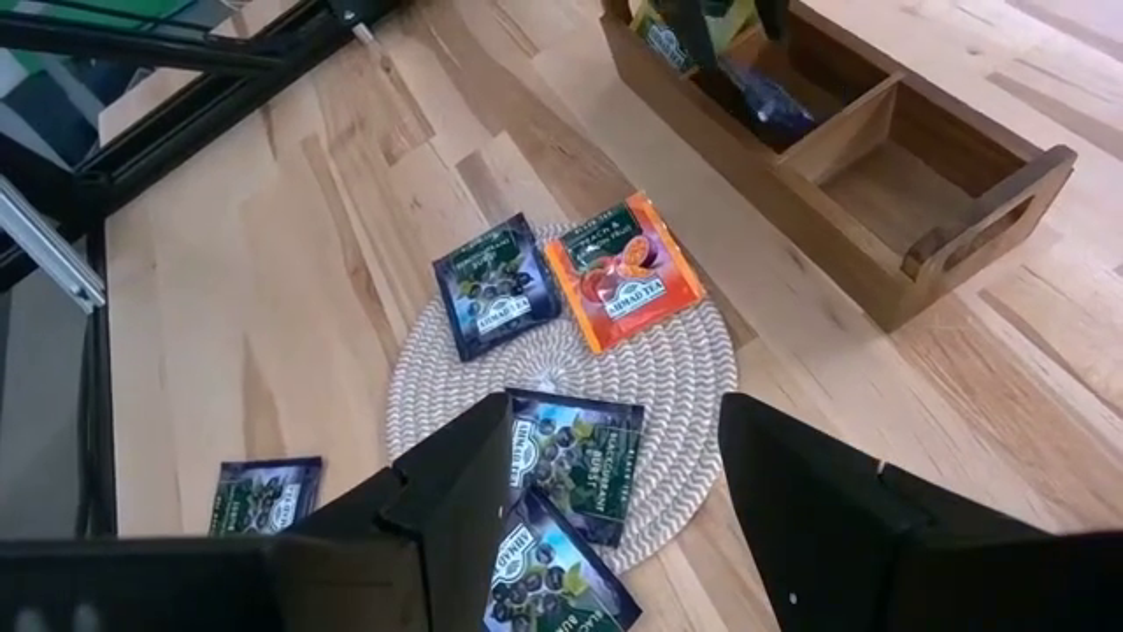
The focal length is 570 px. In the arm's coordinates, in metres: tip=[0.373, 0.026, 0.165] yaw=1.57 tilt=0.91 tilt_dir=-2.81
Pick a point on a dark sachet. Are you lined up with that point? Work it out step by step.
Dark sachet: at (493, 274)
Where the gripper would land, going straight down: (747, 525)
Error right in the picture: about -0.122 m
Error up in the picture: about 0.145 m
Picture right, in the arm's axes = (cos(yaw), sin(yaw)) = (cos(1.57), sin(1.57)) = (0.001, 1.000)
Picture up, in the arm's axes = (-sin(yaw), cos(yaw)) = (-1.000, 0.001)
Move = error right * picture right + error up * picture up = -0.122 * (0.001, 1.000) + 0.145 * (-1.000, 0.001) = (-0.145, -0.122) m
Goal = tip + move = (0.373, 0.026) + (-0.145, -0.122) = (0.228, -0.096) m
Length of the move = sqrt((-0.145)^2 + (-0.122)^2) = 0.189 m
Lined up (within 0.02 m)? 0.189 >= 0.02, so no
